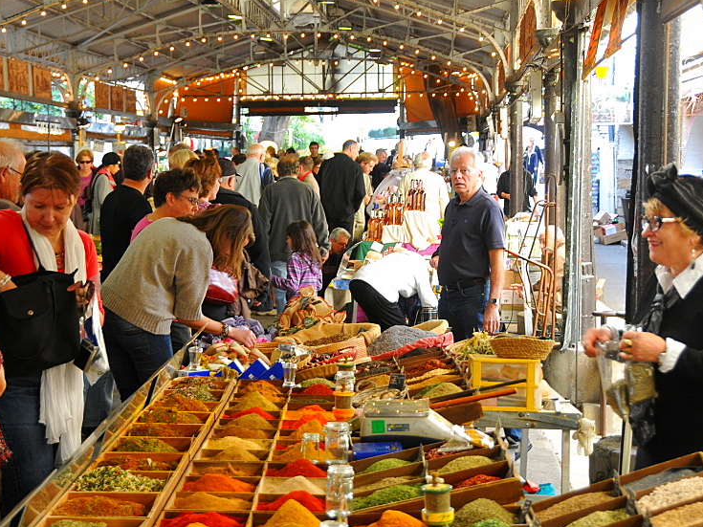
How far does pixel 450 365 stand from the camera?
13.6 ft

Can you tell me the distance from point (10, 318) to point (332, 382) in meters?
1.65

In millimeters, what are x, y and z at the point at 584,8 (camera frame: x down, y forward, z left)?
(-1777, 6164, -1623)

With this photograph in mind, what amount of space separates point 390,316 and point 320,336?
907 mm

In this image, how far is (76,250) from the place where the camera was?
318cm

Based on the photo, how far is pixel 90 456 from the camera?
8.61 ft

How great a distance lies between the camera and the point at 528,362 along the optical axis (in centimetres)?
347

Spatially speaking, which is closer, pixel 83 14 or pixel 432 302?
pixel 432 302

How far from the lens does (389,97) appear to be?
2617 cm

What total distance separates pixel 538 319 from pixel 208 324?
3346mm

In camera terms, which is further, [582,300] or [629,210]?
[582,300]

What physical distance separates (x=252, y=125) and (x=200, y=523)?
2754 centimetres

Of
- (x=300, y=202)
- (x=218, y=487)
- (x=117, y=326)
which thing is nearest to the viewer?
(x=218, y=487)

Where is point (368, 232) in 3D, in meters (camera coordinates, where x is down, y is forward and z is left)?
(-0.31, 9.02, -0.17)

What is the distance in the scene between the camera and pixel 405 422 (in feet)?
9.61

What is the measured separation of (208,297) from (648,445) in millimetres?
3078

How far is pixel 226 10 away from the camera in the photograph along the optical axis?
20.3m

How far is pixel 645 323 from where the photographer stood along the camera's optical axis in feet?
9.26

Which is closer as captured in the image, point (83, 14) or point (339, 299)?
point (339, 299)

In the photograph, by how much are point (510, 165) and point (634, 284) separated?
34.1 feet

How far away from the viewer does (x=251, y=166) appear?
31.0 ft

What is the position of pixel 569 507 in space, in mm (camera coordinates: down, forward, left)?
(637, 2334, -570)

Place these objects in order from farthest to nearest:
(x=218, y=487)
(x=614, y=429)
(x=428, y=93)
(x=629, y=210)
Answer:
1. (x=428, y=93)
2. (x=614, y=429)
3. (x=629, y=210)
4. (x=218, y=487)
